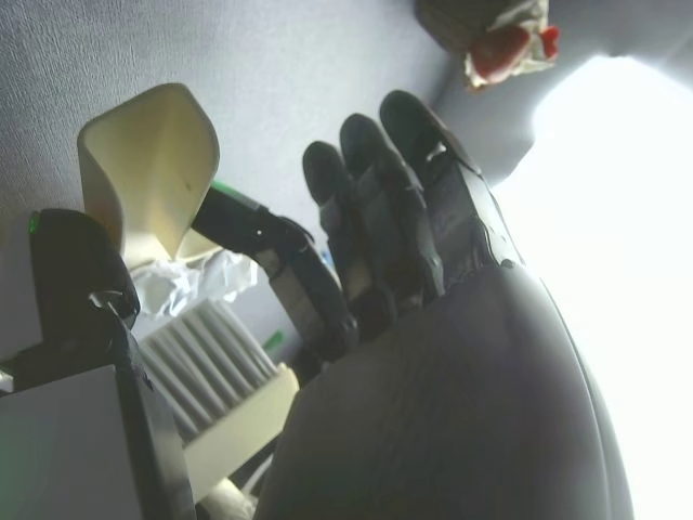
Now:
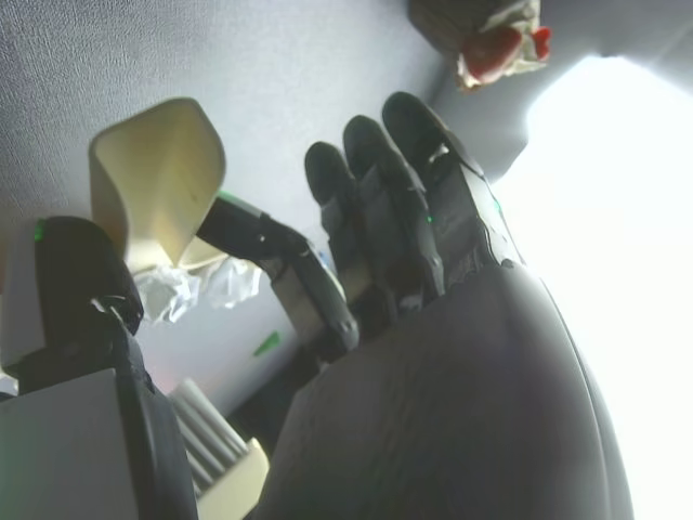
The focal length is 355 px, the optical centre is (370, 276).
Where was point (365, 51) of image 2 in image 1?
[372, 50]
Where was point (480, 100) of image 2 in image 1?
[486, 99]
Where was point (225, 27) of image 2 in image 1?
[233, 26]
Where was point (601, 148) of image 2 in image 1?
[608, 149]
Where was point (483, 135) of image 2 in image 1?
[489, 135]
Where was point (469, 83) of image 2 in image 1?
[476, 83]
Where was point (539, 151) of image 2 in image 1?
[545, 151]
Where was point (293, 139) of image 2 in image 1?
[300, 138]
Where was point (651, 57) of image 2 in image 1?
[659, 58]
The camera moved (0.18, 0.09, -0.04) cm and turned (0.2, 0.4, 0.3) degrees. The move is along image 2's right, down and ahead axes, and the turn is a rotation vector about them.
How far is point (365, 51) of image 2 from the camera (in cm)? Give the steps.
In image 1: (372, 50)
Lens distortion: small
Corrected for the turn = (372, 50) rotated by (-0.2, -0.4, -0.3) degrees = (368, 52)
Disparity in x = 368 − 365 = 3 px, too small to triangulate
Depth by eye ≈ 21.8 cm
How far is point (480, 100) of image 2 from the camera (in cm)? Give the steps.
In image 1: (486, 99)
Lens distortion: small
Corrected for the turn = (486, 99) rotated by (-0.2, -0.4, -0.3) degrees = (482, 100)
Disparity in x = 482 − 480 = 2 px, too small to triangulate
Depth by eye ≈ 31.6 cm
